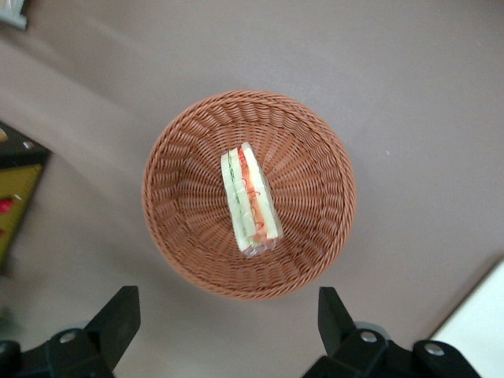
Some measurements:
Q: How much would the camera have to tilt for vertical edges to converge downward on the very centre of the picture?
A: 11°.
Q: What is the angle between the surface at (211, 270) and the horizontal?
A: 58°.
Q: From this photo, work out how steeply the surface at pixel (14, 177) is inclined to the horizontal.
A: 90°.
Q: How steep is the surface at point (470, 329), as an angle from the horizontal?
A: 2°.
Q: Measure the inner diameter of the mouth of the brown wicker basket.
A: 0.274 metres.
